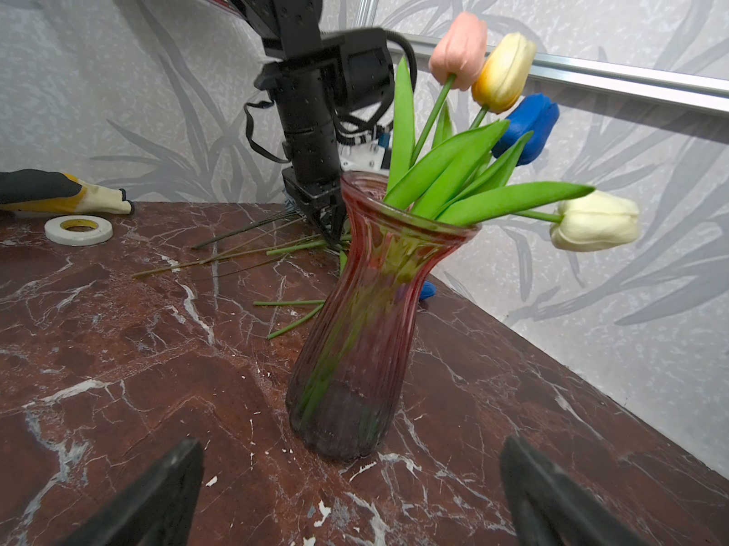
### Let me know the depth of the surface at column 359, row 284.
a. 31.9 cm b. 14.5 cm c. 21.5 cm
c

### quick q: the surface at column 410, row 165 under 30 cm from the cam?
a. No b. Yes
b

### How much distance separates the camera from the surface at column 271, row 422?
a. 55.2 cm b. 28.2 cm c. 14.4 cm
b

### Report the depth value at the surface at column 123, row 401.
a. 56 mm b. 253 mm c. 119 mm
b

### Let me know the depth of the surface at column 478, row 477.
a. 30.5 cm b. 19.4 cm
a

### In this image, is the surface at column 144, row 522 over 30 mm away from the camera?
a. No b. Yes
b

